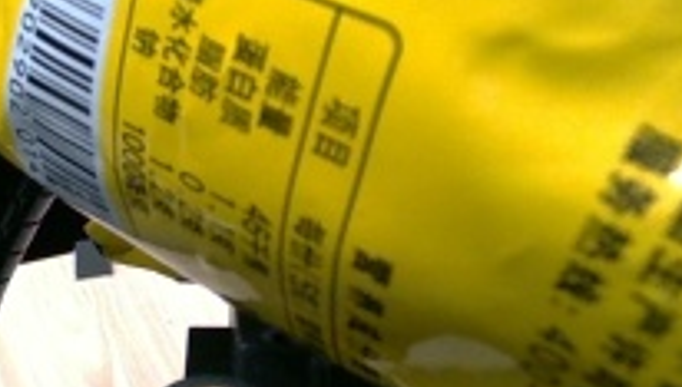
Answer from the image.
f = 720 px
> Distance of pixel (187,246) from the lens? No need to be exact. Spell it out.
Seven centimetres
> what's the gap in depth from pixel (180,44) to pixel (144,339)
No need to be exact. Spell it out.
Twenty-eight centimetres
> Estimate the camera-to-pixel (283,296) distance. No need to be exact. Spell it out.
Six centimetres
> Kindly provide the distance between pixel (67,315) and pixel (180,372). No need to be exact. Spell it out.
Eight centimetres
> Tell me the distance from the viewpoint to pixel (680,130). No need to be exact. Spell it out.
Five centimetres
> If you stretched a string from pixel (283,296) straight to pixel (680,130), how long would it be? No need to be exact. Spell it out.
Three centimetres
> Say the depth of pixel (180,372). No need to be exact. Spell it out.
Thirty-two centimetres
